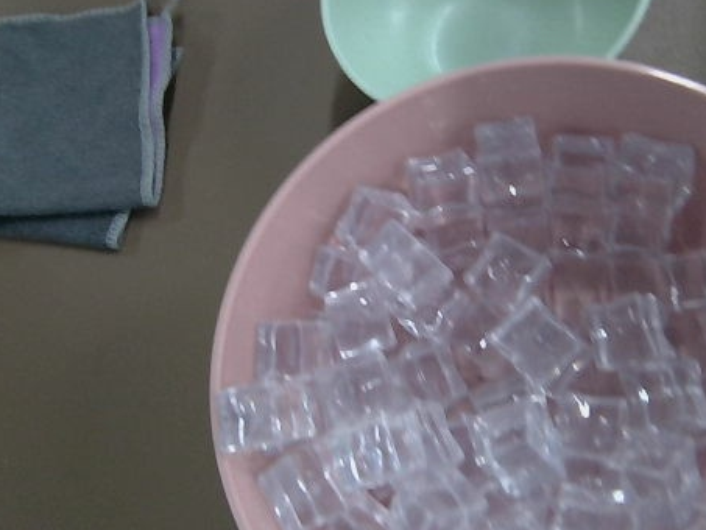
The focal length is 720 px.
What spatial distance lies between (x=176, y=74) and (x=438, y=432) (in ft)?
0.810

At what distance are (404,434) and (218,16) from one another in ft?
0.850

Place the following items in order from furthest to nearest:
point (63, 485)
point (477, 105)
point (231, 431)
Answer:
point (63, 485) > point (477, 105) > point (231, 431)

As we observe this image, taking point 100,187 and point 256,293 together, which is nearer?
point 256,293

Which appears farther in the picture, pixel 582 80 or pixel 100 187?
pixel 100 187

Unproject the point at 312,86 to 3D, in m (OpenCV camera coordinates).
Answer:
(-0.021, -0.091, 0.367)

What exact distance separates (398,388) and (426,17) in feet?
0.600

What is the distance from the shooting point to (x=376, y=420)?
9.96 inches

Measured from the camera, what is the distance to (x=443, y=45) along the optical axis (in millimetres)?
345

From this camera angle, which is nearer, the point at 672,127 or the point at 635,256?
the point at 672,127

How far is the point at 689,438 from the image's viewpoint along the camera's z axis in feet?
0.797

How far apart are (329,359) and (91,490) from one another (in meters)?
0.158

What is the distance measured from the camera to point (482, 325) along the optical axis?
271mm

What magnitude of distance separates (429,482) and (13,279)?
0.258 metres

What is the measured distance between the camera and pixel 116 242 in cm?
36.6

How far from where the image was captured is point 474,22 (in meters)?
0.346

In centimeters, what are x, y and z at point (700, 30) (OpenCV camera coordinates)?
(15.6, -10.5, 31.9)

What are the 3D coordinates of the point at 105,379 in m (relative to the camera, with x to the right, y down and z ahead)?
(-0.121, 0.056, 0.356)

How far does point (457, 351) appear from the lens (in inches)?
10.64

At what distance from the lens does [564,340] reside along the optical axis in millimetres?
259

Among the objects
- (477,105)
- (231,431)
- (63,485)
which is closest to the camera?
(231,431)

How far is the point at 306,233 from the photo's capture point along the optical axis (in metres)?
0.260

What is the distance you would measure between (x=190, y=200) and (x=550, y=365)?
201 millimetres
